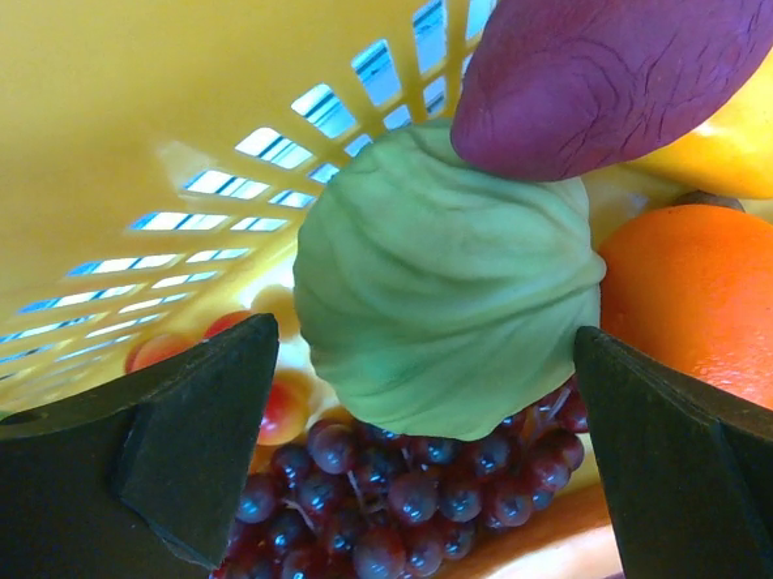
Going 30 mm along the direction the fingers point: short of the purple sweet potato still?

No

Measure the sideways offset of the purple sweet potato from the jaws. I need it in mm. A rough figure will do. Digits only. Use signs: + is right.

+37

I want to know the distance between the gripper fingertips and the green toy cabbage. I need it in mm. A rough figure will do. Digits only.

33

The orange-yellow fruit at pixel (709, 288), left or right of the fingertips, and how much (mm)? A rough figure will do. Digits only. Use signs: + is right.

+75

